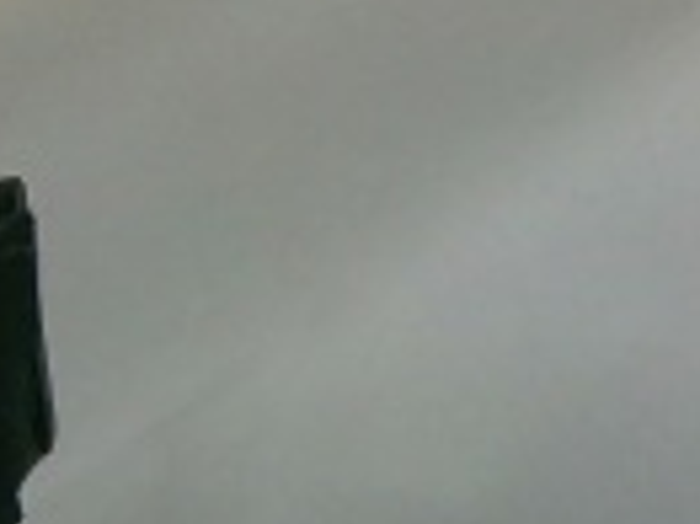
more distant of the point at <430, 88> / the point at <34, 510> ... the point at <430, 88>
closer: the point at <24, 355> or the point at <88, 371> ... the point at <24, 355>
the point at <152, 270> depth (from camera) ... 0.179 m
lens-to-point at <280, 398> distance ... 0.162 m
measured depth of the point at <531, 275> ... 0.170 m
